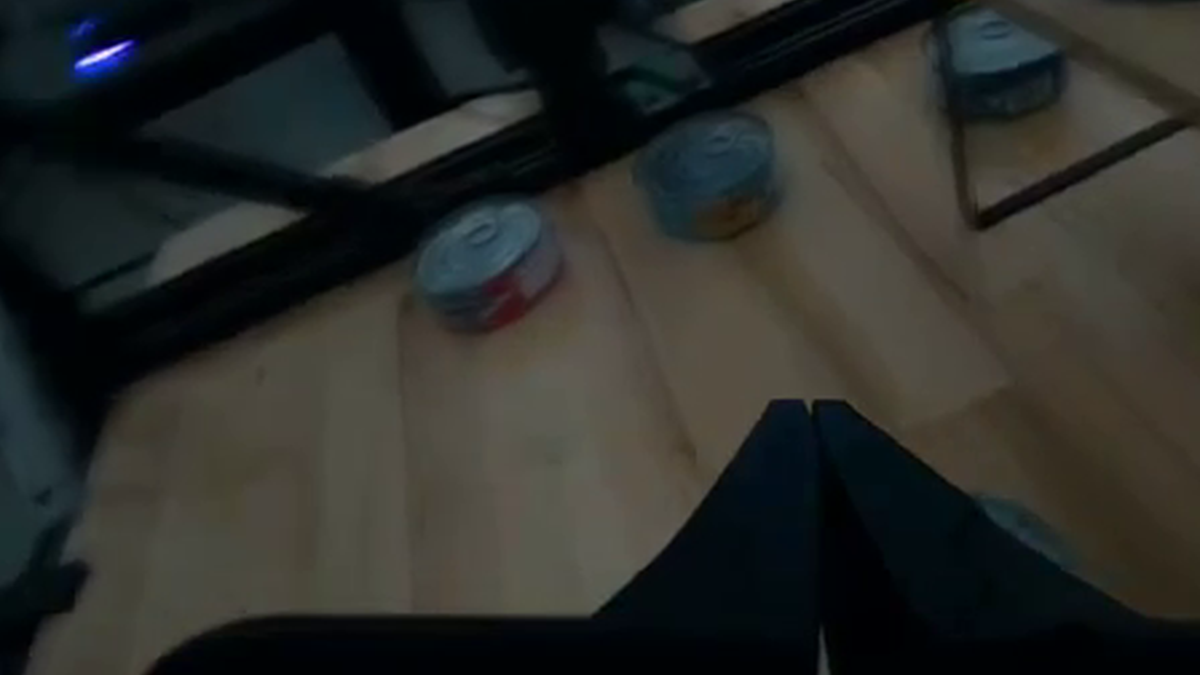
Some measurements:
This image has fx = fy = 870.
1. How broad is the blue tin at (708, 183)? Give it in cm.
Around 7.7cm across.
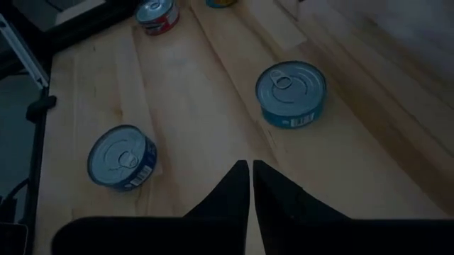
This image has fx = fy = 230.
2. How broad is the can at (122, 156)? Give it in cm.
Around 8.2cm across.
